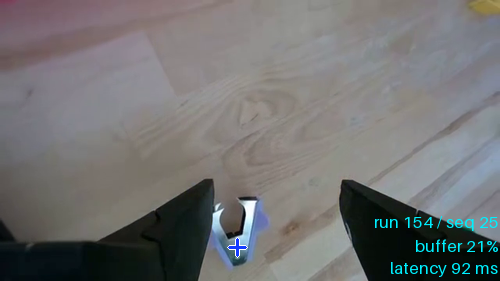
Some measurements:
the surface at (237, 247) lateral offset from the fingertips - left: 0.021 meters
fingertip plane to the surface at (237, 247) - 0.051 meters
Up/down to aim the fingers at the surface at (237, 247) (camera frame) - down
